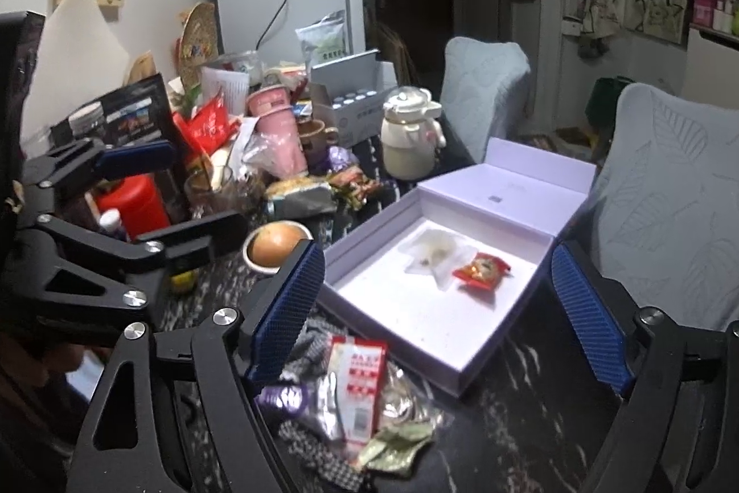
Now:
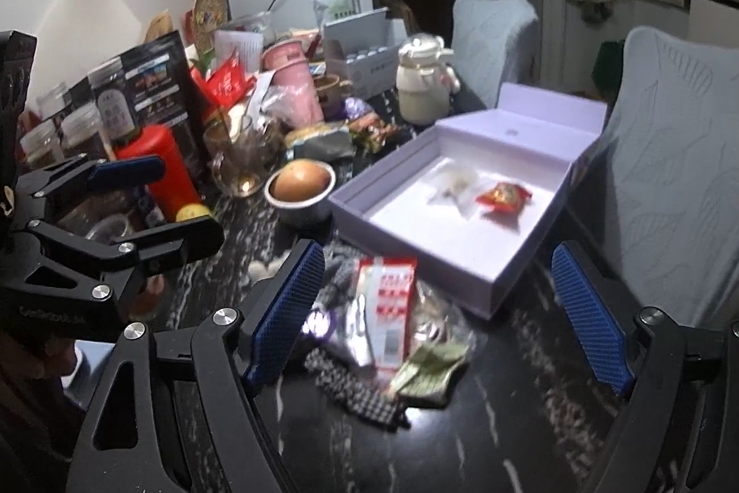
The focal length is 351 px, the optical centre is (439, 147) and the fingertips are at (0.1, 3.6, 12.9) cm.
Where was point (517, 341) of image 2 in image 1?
[483, 420]
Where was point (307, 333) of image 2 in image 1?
[281, 407]
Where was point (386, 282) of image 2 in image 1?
[357, 362]
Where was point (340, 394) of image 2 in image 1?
[311, 463]
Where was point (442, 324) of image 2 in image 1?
[411, 403]
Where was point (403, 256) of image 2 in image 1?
[375, 337]
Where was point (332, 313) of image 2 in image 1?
[304, 388]
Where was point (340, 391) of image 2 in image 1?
[311, 461]
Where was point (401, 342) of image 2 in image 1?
[370, 420]
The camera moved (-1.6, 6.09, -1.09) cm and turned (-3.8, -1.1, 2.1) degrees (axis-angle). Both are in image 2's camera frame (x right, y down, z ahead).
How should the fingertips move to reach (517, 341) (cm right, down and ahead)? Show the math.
In image 1: (483, 420)
Lens distortion: too large to triangulate
Depth ≈ 28.6 cm
Right of the camera ≈ 7.3 cm
Down from the camera ≈ 18.1 cm
From the fingertips = (right, down, depth) − fingertips = (7.3, 18.1, 28.6) − (0.1, 3.6, 12.9) = (7.2, 14.5, 15.7) cm
If I closed now, would that point be between the fingertips? no
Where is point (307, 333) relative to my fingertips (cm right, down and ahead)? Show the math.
In image 1: (281, 407)
Lens distortion: too large to triangulate
Depth ≈ 24.9 cm
Right of the camera ≈ -11.0 cm
Down from the camera ≈ 15.5 cm
From the fingertips = (right, down, depth) − fingertips = (-11.0, 15.5, 24.9) − (0.1, 3.6, 12.9) = (-11.1, 11.9, 12.0) cm
If I closed now, would that point be between the fingertips? no
